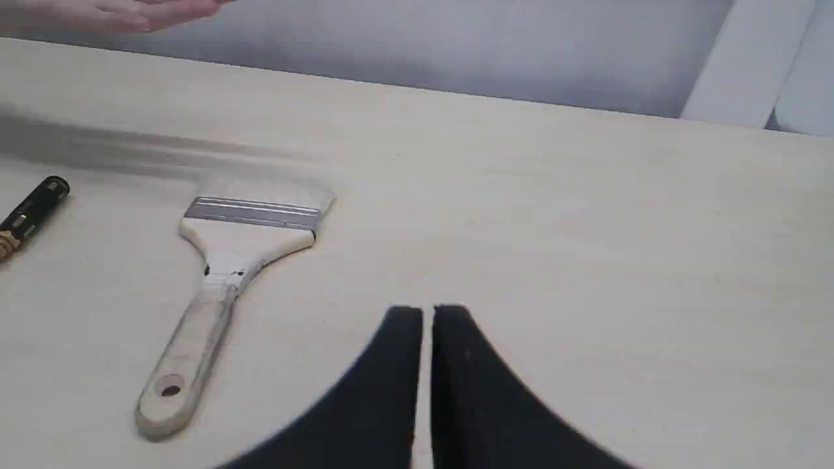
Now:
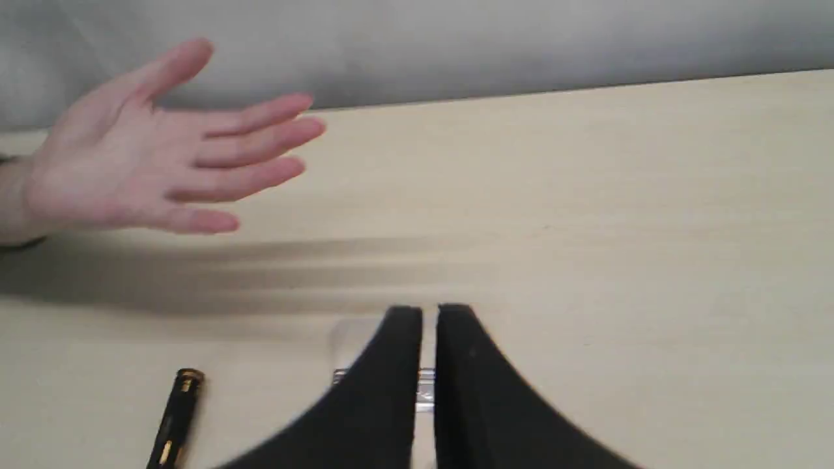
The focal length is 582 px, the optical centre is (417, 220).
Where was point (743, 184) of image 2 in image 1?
[541, 157]
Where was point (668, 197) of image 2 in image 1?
[488, 156]
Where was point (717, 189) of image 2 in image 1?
[523, 157]
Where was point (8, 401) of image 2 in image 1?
out of view
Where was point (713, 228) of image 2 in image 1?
[515, 174]
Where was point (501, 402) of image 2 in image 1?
on the gripper
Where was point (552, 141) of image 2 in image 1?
[411, 117]
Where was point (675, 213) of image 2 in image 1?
[491, 164]
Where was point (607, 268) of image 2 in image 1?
[435, 182]
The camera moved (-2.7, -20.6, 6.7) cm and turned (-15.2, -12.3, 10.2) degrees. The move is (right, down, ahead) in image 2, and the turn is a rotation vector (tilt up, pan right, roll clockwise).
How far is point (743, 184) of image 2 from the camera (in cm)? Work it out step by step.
In image 1: (541, 157)
Lens distortion: small
With the camera's turn undone = (541, 157) rotated by (15.2, 12.3, -10.2) degrees = (665, -56)
Parallax in y = -56 - 184 = -240 px
Pixels from centre = -56 - 220 = -276 px
Depth = (focal length * move down - pixels from centre * move ahead) / parallax = (582 * (-20.6) - (-276) * 6.7) / (-240) = (-11989.2 - (-1849.2)) / (-240) = -10140 / (-240) = 42.2 cm
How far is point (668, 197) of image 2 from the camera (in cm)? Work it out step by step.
In image 1: (488, 156)
Lens distortion: small
With the camera's turn undone = (488, 156) rotated by (15.2, 12.3, -10.2) degrees = (601, -42)
Parallax in y = -42 - 197 = -239 px
Pixels from centre = -42 - 220 = -262 px
Depth = (focal length * move down - pixels from centre * move ahead) / parallax = (582 * (-20.6) - (-262) * 6.7) / (-239) = (-11989.2 - (-1755.4)) / (-239) = -10233.8 / (-239) = 42.8 cm
